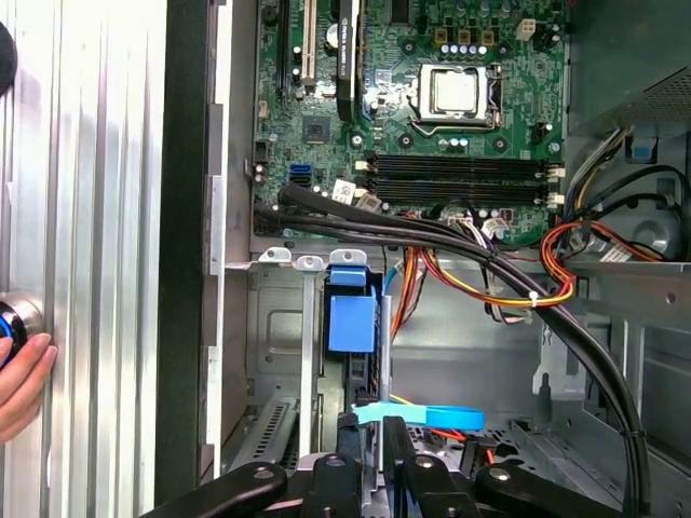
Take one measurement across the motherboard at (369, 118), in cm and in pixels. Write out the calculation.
Actual size ≈ 24.3 cm
Endpoints: (257, 117), (561, 122)
Size in pixels = √((561 − 257)² + (122 − 117)²) = 304 px
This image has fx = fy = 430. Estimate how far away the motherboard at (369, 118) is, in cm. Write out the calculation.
Distance = focal length × actual size ÷ size in pixels = 430 × 24.3 ÷ 304 = 34.4 cm
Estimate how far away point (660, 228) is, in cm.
34.8
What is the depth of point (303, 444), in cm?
20.3
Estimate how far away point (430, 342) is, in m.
0.357
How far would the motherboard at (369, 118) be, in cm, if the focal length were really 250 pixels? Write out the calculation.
Distance = focal length × actual size ÷ size in pixels = 250 × 24.3 ÷ 304 = 20.0 cm
